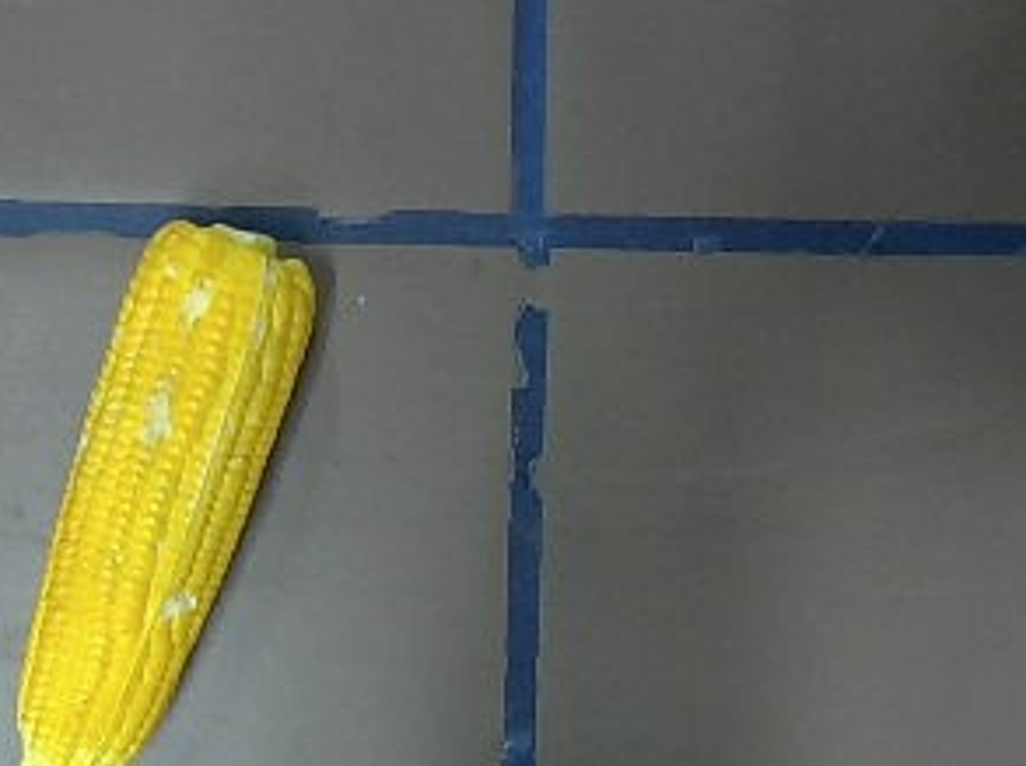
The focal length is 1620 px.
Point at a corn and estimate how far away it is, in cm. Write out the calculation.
Pixel: (218, 313)
Edge pixels: (60, 512), (226, 568)
Apparent size = sqrt((226 - 60)^2 + (568 - 512)^2) = 175 px
Real size: about 4.8 cm
Depth = focal length * real size / apparent size = 1620 * 4.8 / 175 = 44.4 cm
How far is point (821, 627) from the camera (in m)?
0.503
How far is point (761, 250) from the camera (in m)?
0.484
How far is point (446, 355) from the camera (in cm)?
48.3
